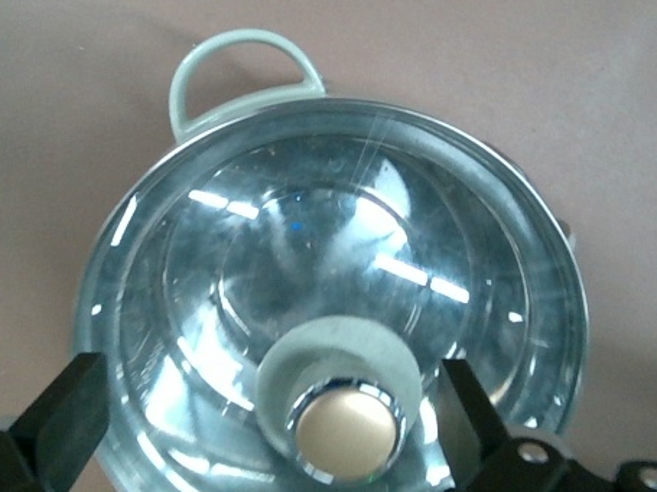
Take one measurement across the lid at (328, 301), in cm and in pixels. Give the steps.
True size ≈ 22.6 cm
Edge pixels: (80, 301), (582, 301)
Size in pixels = 582 - 80 = 502 px
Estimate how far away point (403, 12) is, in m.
0.368
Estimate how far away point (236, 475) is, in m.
0.289
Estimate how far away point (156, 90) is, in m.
0.368
